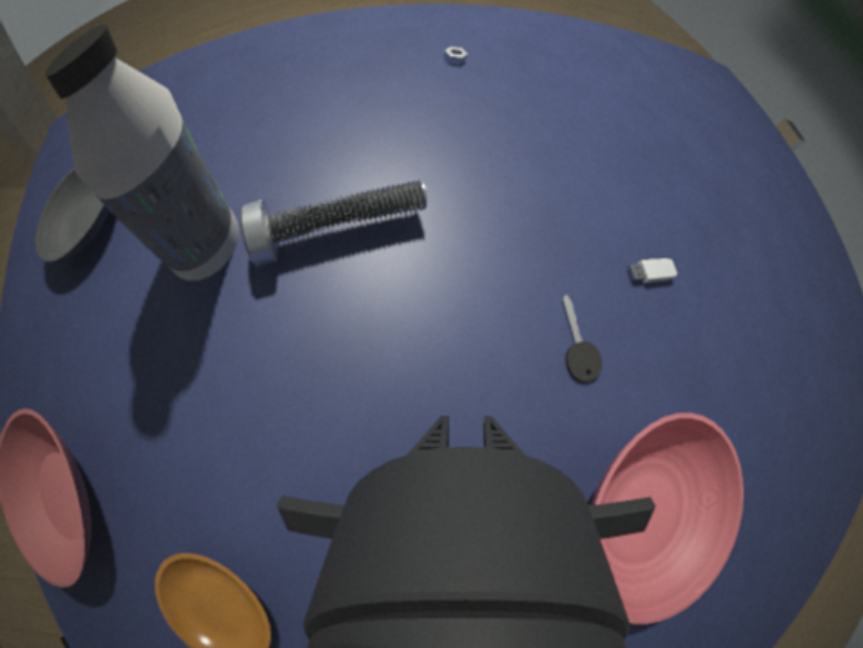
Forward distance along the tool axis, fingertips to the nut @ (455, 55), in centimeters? 20.7 centimetres
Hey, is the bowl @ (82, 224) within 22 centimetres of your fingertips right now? No
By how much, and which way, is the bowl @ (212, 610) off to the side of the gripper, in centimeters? 15.1 centimetres to the left
